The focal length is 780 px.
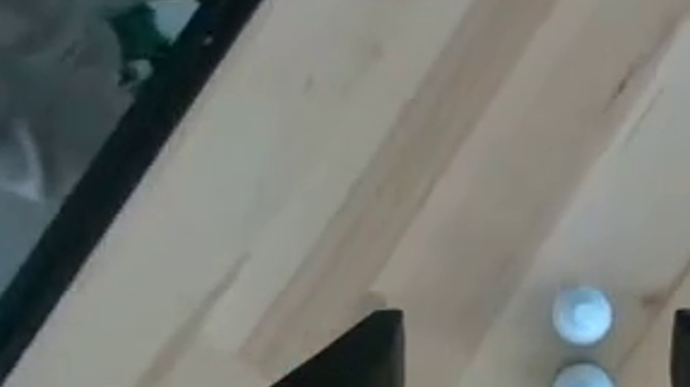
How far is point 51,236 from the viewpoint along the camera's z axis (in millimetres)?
312

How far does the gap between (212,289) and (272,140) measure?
0.191 feet

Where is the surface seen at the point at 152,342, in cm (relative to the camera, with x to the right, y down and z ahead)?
(-6.8, 5.4, 29.5)

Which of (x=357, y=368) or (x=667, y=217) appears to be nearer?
(x=357, y=368)

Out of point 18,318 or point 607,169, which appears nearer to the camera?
point 607,169

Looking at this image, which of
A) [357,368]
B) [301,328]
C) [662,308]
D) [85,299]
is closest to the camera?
[357,368]

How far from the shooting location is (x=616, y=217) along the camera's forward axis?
0.844 ft

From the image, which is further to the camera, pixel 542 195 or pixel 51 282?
pixel 51 282

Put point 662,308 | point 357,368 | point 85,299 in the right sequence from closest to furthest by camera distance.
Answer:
point 357,368
point 662,308
point 85,299

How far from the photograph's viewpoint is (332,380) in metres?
0.08

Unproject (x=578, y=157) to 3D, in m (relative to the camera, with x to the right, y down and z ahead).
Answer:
(0.081, -0.013, 0.264)

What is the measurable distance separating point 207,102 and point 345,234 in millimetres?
73

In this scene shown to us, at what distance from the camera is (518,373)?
0.26 meters

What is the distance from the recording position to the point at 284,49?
11.83 inches

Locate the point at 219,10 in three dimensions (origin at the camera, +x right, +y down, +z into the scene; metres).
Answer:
(-0.045, -0.069, 0.309)

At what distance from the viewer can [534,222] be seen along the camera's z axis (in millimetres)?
265

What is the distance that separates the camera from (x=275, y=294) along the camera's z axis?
286 millimetres

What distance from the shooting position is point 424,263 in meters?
0.27

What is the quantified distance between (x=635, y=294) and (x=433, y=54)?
0.11m

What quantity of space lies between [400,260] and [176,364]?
89 mm

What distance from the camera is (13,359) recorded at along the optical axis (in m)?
0.31

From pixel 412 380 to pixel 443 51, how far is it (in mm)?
118

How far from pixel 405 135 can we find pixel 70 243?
13.1 cm
